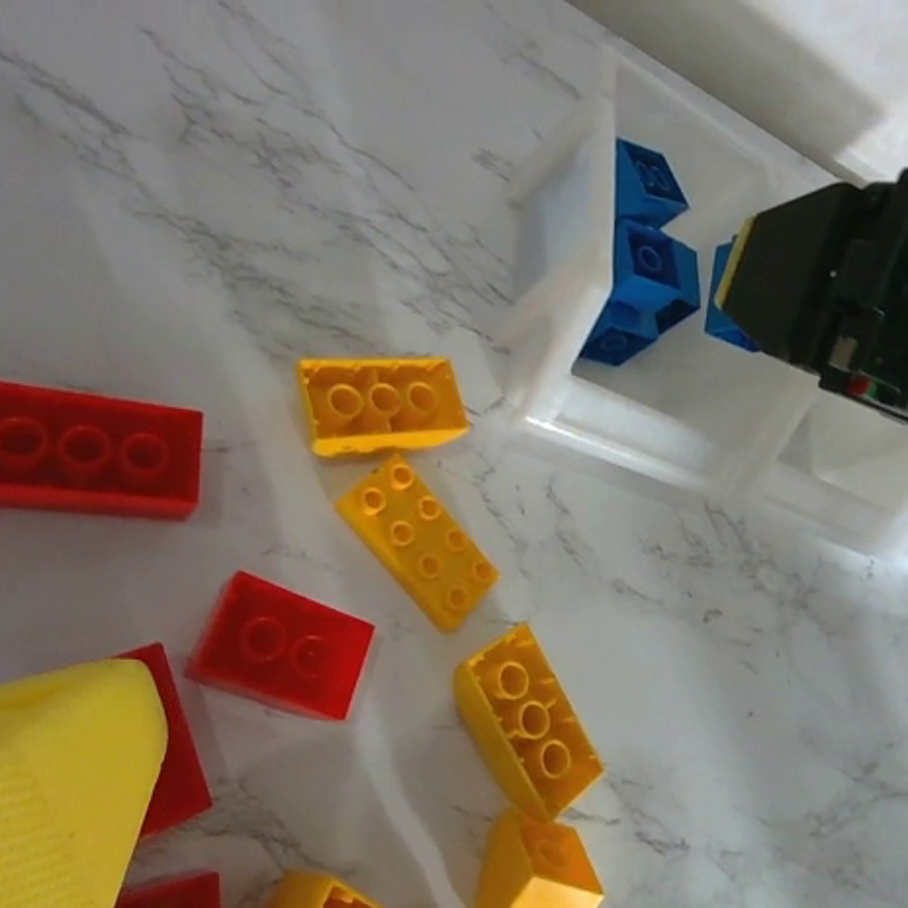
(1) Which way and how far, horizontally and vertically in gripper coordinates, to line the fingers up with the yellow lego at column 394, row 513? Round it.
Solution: 0.06 m to the left, 0.08 m down
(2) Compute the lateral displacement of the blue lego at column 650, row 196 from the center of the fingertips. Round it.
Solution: 0.05 m to the right
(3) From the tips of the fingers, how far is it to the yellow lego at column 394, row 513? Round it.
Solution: ~0.20 m
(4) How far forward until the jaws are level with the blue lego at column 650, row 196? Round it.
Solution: ~0.30 m
